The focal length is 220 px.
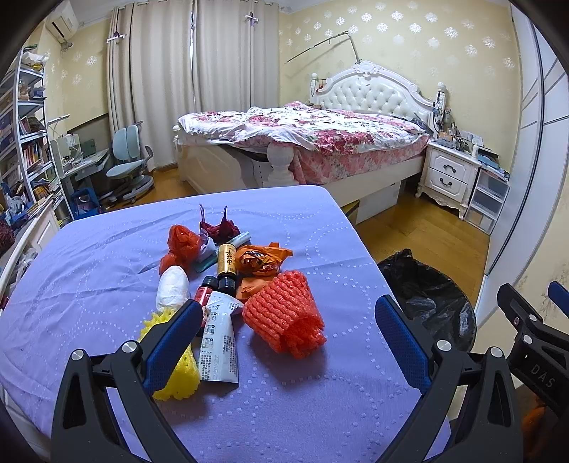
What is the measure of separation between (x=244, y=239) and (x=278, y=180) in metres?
0.492

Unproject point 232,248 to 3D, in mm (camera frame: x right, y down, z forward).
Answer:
(-69, 11, 278)

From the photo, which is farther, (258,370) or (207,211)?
(207,211)

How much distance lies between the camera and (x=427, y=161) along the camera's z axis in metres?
1.582

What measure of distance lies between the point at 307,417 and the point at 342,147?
943 mm

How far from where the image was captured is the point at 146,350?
0.215 ft

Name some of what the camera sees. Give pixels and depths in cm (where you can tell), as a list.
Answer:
- white wad (173,286): 20.8 cm
- white printed packet (219,342): 16.9 cm
- red plastic bag (181,242): 25.2 cm
- dark red scrap (220,228): 31.2 cm
- orange foam net (286,315)
- crumpled orange wrapper (261,261): 24.1 cm

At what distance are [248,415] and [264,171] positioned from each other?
89.4 cm

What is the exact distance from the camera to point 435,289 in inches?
16.52

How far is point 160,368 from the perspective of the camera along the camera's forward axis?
6.5 centimetres

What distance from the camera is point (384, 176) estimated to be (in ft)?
4.252

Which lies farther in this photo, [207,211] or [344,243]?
[207,211]

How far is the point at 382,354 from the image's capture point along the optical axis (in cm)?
17.3

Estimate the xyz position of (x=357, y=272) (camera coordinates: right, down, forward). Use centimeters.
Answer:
(9.0, 4.1, 26.2)

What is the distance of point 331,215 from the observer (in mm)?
372

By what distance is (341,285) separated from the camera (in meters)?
0.247

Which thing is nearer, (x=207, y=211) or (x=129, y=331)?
(x=129, y=331)

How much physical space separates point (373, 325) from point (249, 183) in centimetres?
91.1
